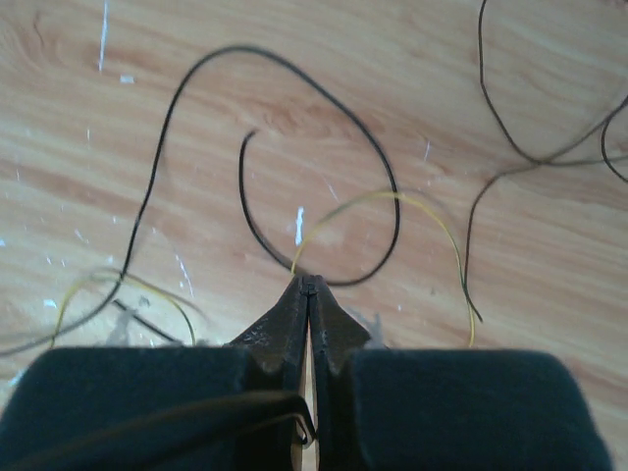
the surface at (347, 305) camera distance = 11.0 inches
the surface at (15, 367) depth value = 11.4 inches
estimated depth of the surface at (43, 151) = 10.6 inches
the surface at (227, 45) depth = 10.2 inches
